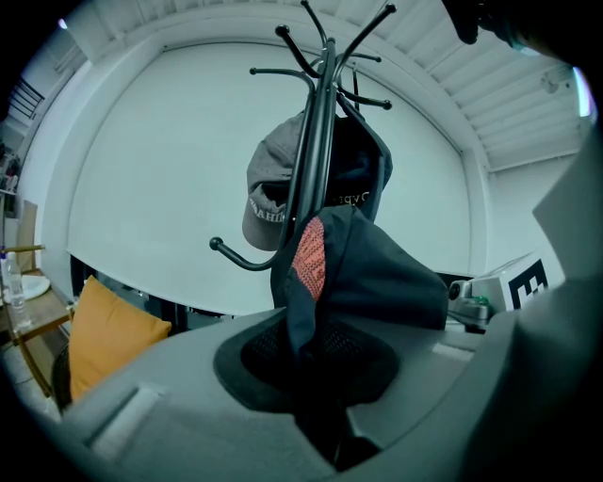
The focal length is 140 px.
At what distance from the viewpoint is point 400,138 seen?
0.740 meters

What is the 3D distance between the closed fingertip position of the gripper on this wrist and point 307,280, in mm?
35

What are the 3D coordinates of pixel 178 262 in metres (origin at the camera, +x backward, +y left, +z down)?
(-0.440, 0.471, 0.089)

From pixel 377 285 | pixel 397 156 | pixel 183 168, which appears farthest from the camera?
pixel 397 156

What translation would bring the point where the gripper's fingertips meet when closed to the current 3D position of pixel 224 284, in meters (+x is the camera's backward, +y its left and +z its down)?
(-0.370, 0.296, 0.118)

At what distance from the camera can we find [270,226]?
23.8 centimetres

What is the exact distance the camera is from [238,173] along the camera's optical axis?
50.3 centimetres

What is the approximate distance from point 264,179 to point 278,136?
89 millimetres

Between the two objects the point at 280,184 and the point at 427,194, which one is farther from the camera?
the point at 427,194

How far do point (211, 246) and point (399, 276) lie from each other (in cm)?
23.0

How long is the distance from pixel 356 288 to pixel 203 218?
56.4cm

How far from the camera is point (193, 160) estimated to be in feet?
1.506

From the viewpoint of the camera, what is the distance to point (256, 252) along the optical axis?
51.2cm

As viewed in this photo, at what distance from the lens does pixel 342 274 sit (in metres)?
0.099

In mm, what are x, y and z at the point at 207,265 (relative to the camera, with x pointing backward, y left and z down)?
(-468, 349, 97)

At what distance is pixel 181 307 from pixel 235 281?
21.27 inches

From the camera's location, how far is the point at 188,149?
1.483 ft

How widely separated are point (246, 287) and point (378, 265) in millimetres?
510

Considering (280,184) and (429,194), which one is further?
(429,194)

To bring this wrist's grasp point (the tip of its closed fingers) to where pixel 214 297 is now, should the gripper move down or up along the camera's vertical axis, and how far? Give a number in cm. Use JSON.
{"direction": "down", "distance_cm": 16.7}

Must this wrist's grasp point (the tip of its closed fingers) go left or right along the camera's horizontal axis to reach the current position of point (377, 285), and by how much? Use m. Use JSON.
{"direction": "right", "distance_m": 0.047}

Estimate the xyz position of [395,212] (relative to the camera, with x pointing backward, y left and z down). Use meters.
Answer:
(-0.677, -0.502, -0.144)

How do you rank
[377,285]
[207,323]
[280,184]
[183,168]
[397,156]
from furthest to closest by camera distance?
[207,323] > [397,156] > [183,168] > [280,184] > [377,285]

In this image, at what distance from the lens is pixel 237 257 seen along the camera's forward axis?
0.188m

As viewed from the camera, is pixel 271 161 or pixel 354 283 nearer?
pixel 354 283

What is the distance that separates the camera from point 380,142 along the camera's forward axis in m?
0.156

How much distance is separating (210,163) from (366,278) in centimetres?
65.6
